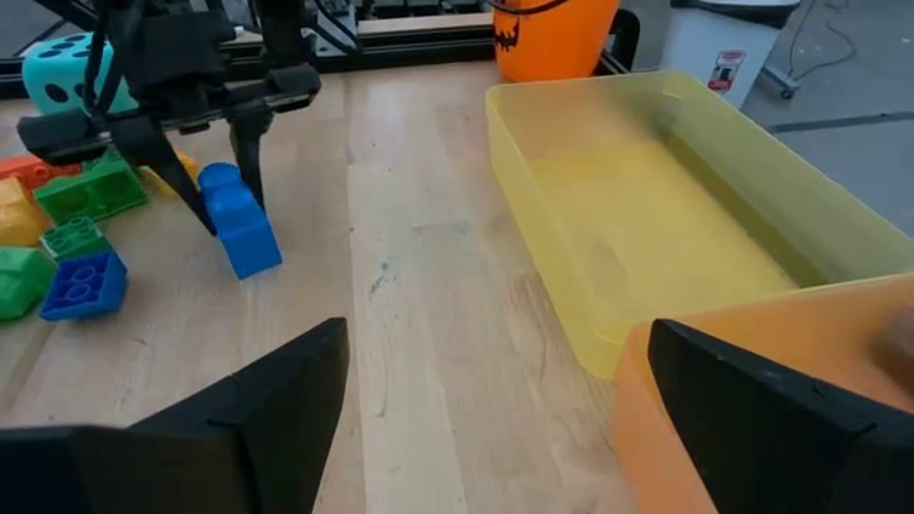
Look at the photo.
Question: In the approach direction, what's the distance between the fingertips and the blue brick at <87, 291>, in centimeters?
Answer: 15.5 centimeters

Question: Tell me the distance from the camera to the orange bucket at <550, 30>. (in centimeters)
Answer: 45.5 centimeters

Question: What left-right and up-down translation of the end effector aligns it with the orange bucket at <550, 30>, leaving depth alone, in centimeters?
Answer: right: 7.9 centimeters / up: 10.8 centimeters

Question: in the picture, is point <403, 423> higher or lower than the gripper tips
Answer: lower

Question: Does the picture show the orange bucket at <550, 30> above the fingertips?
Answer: yes

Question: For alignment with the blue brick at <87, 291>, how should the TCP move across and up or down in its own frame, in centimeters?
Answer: left: 23.6 centimeters / down: 6.0 centimeters

